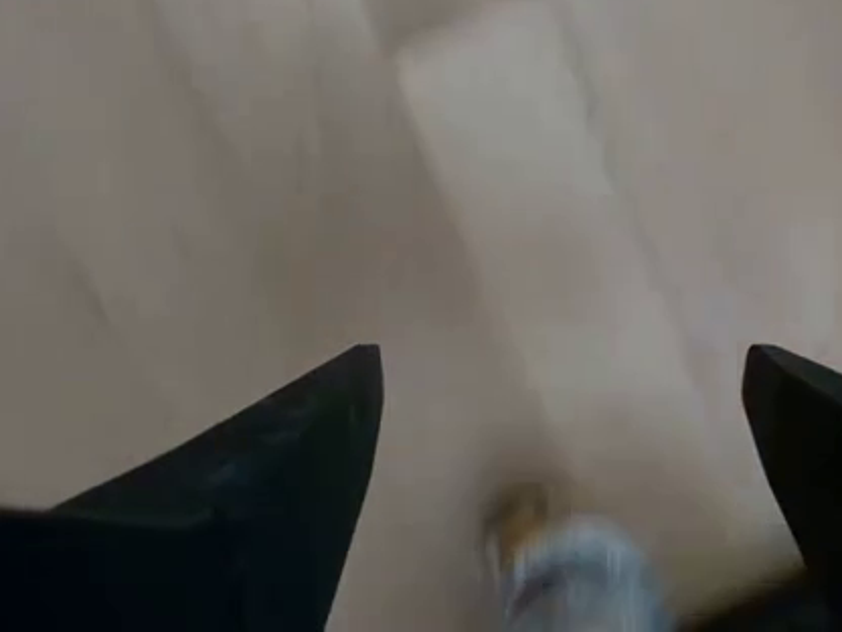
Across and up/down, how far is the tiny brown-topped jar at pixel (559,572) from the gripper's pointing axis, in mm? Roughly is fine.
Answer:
right 4 mm; down 89 mm
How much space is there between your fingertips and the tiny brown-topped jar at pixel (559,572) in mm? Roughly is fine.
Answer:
100 mm
